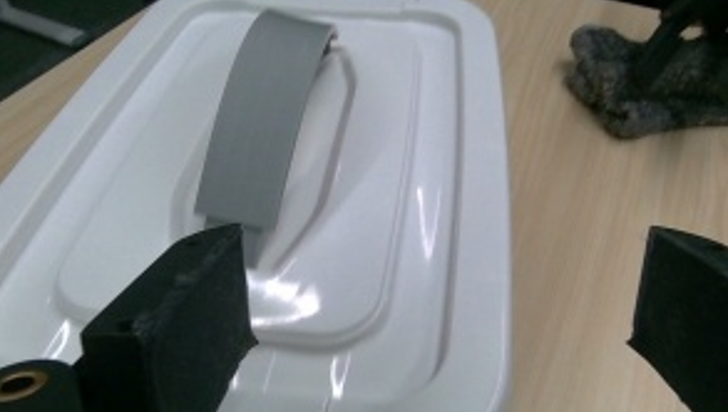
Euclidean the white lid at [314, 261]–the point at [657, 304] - 99 mm
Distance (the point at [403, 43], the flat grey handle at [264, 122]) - 112 mm
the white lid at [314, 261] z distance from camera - 163 mm
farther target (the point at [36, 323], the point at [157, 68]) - The point at [157, 68]
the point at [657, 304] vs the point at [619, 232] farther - The point at [619, 232]
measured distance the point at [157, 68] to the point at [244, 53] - 86 mm
